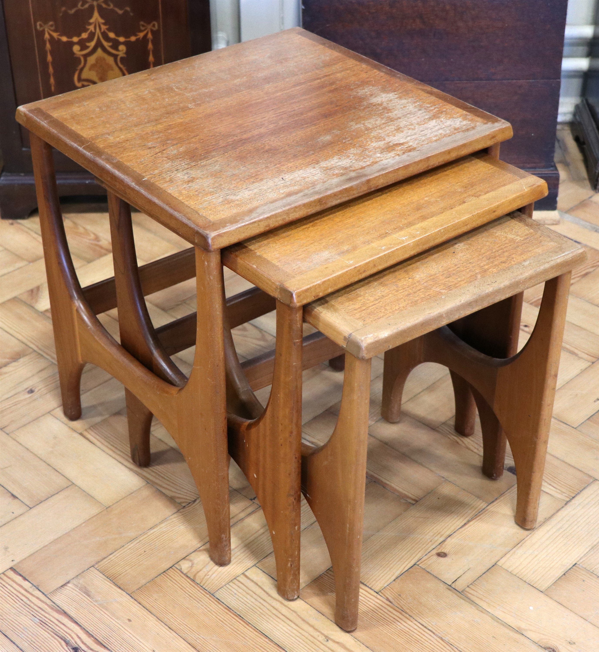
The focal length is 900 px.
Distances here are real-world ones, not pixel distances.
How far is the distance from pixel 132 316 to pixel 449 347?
53 cm

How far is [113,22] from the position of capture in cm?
212

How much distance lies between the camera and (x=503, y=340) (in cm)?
148

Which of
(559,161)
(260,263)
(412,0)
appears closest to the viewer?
(260,263)

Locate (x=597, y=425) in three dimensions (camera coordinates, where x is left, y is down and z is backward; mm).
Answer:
(-576, 193, -1740)

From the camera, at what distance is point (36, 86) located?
2.19m

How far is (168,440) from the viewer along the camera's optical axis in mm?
1720

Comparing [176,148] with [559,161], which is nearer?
[176,148]

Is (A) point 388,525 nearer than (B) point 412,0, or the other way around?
(A) point 388,525

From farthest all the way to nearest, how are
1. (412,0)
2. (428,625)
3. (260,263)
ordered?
1. (412,0)
2. (428,625)
3. (260,263)

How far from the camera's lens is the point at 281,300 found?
1.11 m

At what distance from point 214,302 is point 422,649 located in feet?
1.99

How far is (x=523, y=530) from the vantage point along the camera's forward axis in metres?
1.53

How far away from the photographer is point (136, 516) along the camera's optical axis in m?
1.55

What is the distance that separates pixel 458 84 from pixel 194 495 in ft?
4.08

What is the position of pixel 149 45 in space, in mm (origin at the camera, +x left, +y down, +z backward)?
(360, -674, -2164)

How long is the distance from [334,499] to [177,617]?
333 millimetres

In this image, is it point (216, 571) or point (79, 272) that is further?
point (79, 272)

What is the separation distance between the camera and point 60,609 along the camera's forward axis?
4.56 ft

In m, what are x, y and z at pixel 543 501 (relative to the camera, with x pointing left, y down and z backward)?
(-0.43, 0.31, -1.58)

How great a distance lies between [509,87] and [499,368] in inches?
41.2

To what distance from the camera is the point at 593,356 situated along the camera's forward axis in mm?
1925

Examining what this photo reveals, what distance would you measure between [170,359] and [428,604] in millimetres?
561
